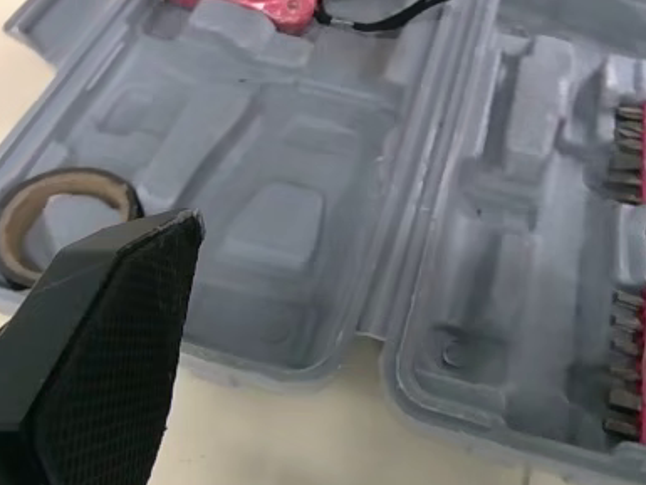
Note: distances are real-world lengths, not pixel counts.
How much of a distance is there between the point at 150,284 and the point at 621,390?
0.14 meters

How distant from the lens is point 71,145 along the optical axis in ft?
0.73

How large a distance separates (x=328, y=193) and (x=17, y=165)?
9.8 centimetres

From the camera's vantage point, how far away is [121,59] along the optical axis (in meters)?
0.24

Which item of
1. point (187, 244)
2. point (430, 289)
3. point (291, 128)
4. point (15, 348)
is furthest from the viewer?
point (291, 128)

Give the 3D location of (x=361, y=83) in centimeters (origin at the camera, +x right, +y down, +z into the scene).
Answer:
(1.4, -5.9, 23.9)

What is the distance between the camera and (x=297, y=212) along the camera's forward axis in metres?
0.21

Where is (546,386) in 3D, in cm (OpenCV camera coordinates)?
(6.2, 4.0, 18.2)

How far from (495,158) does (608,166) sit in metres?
0.04

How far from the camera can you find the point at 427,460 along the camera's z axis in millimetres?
175

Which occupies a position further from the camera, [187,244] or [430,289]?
[430,289]

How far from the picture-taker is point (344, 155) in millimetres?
222

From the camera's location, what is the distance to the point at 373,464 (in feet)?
0.57

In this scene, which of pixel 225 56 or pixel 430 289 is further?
pixel 225 56

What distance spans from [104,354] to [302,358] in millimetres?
115

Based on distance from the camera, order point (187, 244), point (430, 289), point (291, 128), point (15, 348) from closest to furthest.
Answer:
point (15, 348), point (187, 244), point (430, 289), point (291, 128)

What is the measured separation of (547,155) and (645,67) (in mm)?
59

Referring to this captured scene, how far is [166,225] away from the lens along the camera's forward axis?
90mm

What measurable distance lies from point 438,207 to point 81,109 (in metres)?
0.13

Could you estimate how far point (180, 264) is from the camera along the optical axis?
0.307 feet

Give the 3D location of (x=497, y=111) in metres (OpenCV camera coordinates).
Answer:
(0.062, -0.047, 0.227)

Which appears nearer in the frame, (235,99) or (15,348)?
(15,348)

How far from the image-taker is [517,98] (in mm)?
228
